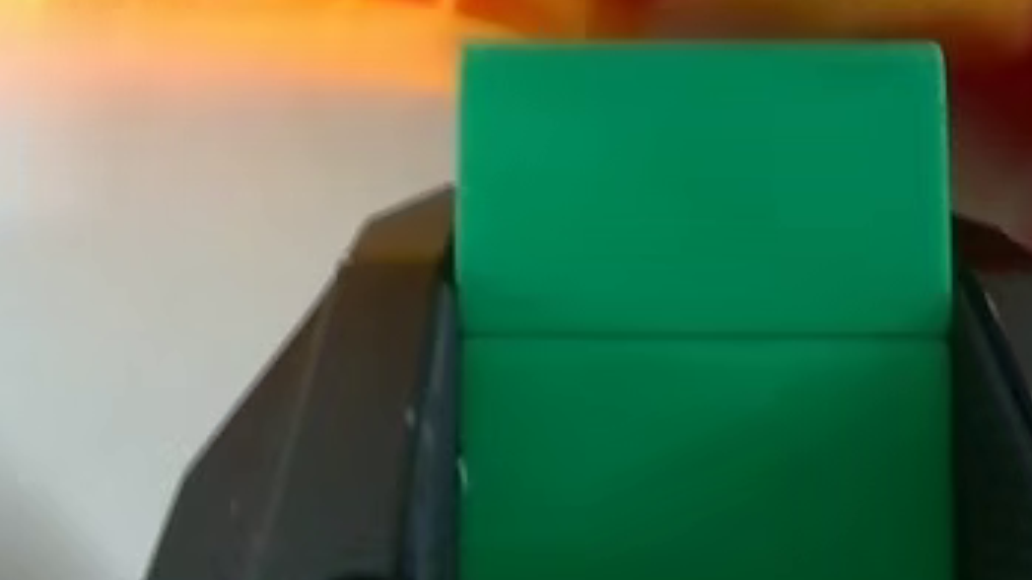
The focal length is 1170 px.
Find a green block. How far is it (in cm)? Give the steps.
Pixel: (681, 187)
Endpoints: (459, 190), (947, 190)
Span in pixels = 947 - 459 = 488 px
True span ≈ 3.3 cm
Distance = focal length · true span / span in pixels = 1170 · 3.3 / 488 = 7.9 cm
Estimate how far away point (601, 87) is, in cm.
8.0
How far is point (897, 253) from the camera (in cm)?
7.7
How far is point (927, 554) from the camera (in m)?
0.074
